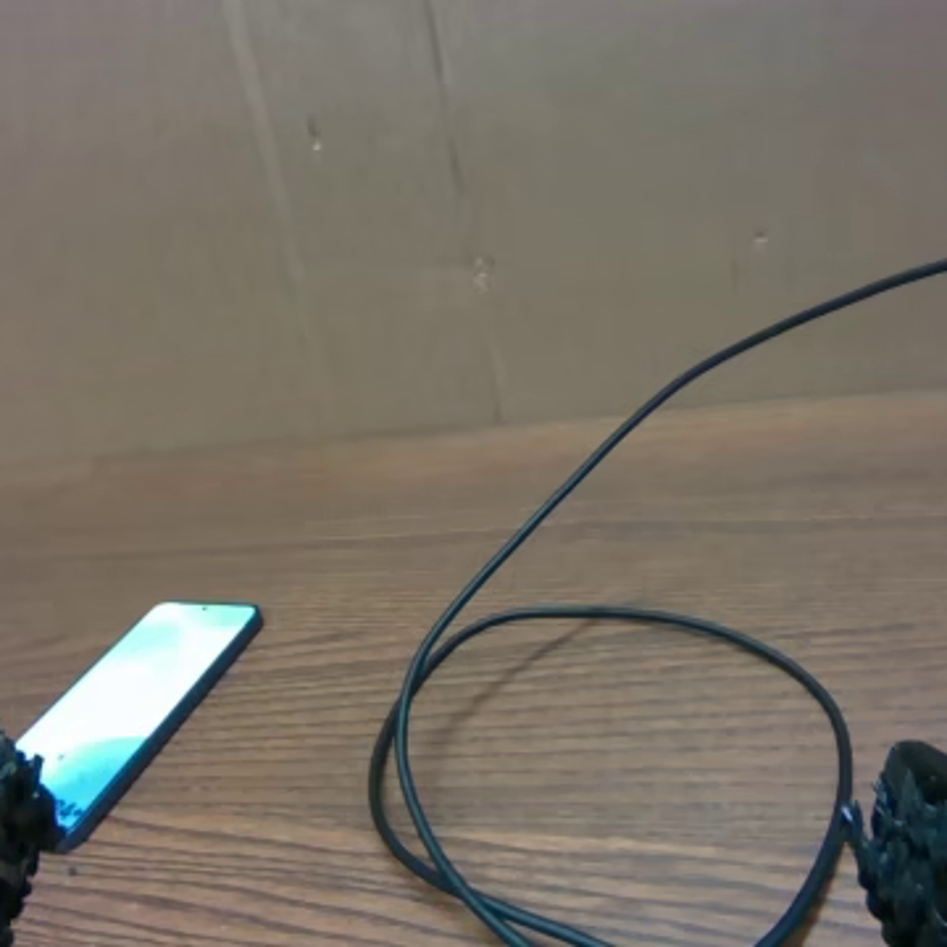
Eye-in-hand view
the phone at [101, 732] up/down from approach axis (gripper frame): 20.5 centimetres down
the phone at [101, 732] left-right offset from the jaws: 17.2 centimetres left
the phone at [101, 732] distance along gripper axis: 23.6 centimetres
